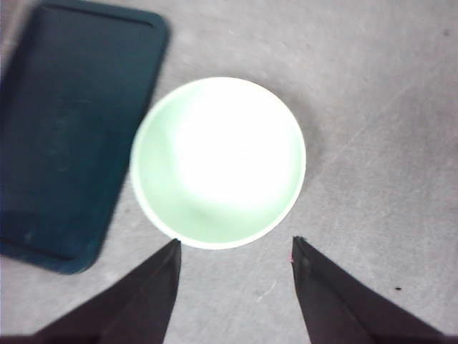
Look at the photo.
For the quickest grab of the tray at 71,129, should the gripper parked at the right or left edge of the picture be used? Left.
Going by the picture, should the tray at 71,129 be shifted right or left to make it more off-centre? Left.
